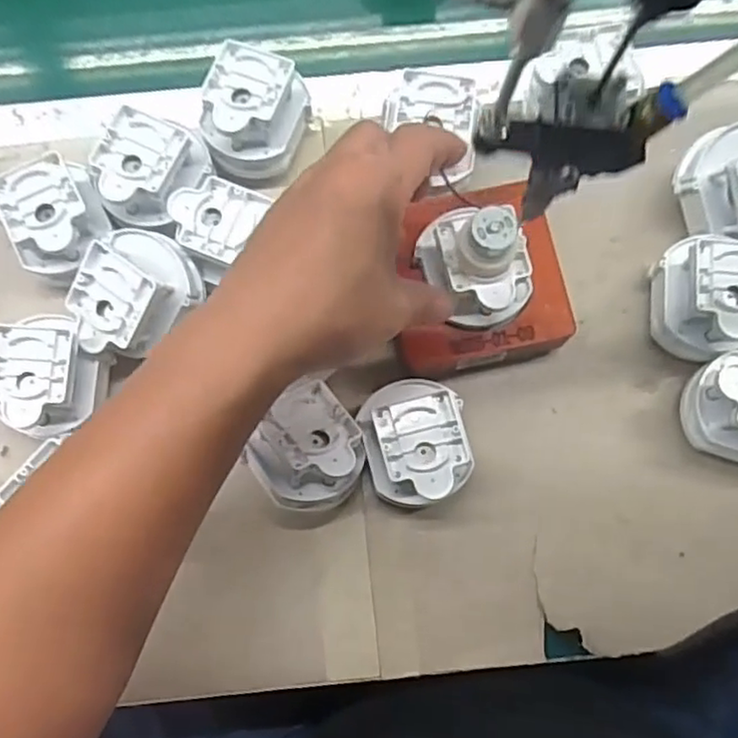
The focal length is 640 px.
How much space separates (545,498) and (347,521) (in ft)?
0.391

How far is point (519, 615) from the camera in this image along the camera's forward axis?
35.4 cm

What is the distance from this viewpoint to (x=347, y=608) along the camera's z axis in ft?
1.166

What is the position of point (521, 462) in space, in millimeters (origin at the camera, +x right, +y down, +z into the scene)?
(92, 58, 383)

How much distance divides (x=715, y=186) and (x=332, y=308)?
26.8 cm

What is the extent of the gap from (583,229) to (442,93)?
12.4 centimetres

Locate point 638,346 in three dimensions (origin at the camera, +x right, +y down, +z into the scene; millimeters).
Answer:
(166, -10, 407)

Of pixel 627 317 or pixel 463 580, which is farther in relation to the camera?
pixel 627 317

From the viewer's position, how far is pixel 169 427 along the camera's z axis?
233 mm

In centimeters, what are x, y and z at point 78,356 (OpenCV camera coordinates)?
(-16.1, -0.4, 35.8)

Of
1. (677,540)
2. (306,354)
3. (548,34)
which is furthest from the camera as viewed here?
(677,540)

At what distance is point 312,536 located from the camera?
36.6 centimetres

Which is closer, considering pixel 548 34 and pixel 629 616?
pixel 548 34

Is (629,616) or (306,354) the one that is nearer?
(306,354)

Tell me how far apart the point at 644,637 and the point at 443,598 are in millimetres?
116

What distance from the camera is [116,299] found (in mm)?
358

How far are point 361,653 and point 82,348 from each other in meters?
0.234

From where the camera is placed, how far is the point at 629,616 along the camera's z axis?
1.164 feet

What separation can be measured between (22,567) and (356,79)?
1.227 feet

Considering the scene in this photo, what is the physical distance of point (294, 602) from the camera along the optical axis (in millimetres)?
355

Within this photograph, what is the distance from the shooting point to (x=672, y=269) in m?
0.396

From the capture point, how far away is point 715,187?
1.318ft

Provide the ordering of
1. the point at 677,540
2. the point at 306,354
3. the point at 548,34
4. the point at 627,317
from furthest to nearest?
the point at 627,317, the point at 677,540, the point at 306,354, the point at 548,34
